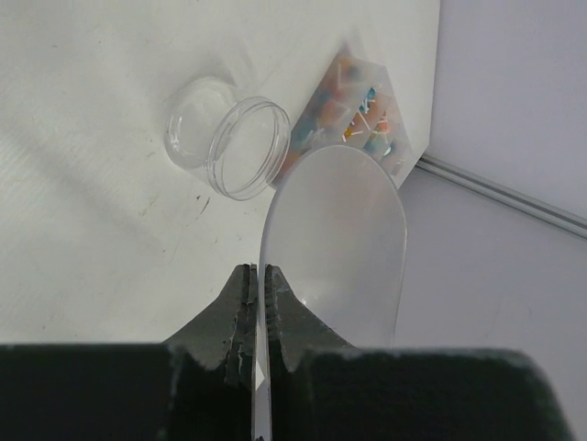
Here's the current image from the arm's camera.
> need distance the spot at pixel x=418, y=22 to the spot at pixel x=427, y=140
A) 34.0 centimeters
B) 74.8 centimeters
A
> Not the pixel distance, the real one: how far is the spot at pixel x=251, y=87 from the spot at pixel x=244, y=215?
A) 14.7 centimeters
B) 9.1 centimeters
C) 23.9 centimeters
A
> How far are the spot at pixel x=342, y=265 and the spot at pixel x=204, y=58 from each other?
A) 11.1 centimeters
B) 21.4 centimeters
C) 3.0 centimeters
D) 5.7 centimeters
B
